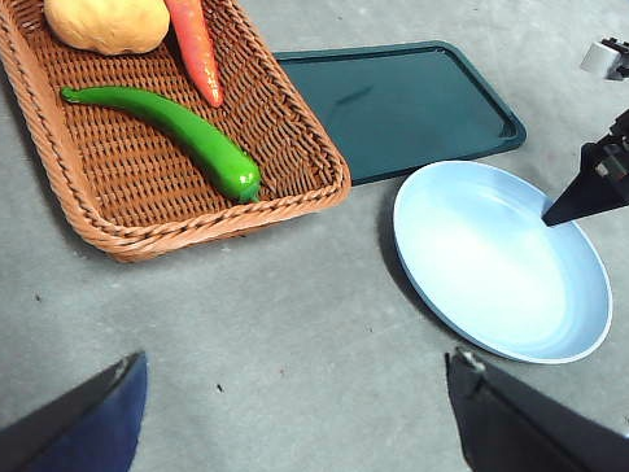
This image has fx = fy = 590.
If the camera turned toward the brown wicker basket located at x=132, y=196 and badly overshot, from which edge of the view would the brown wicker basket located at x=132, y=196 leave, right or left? Right
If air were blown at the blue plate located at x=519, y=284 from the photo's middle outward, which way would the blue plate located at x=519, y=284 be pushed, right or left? Right
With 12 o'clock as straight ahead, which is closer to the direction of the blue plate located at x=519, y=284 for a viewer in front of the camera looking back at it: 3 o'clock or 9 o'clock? 9 o'clock
